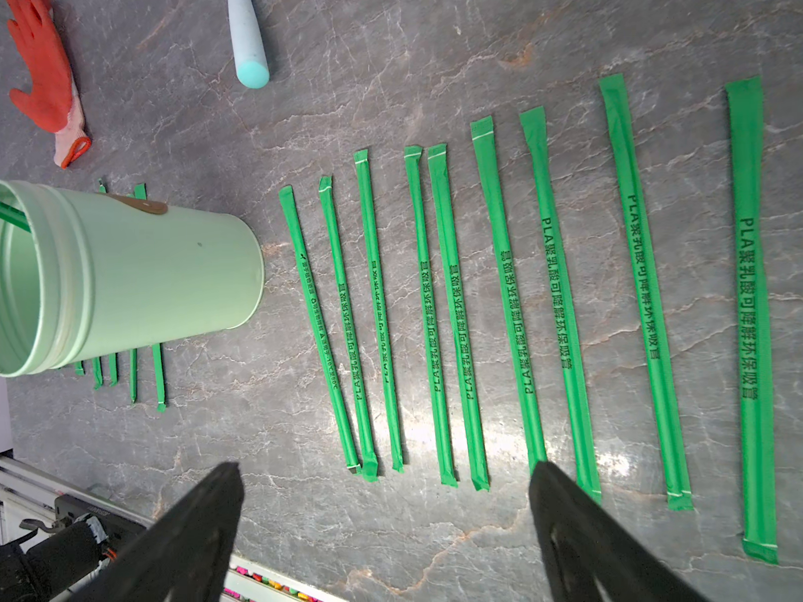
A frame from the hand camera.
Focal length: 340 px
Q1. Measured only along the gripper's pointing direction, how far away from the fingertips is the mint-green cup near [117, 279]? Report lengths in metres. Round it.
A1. 0.12 metres.

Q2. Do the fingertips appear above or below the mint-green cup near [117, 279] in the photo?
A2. Below.

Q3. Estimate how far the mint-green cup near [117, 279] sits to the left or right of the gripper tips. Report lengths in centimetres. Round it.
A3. 16 centimetres left.

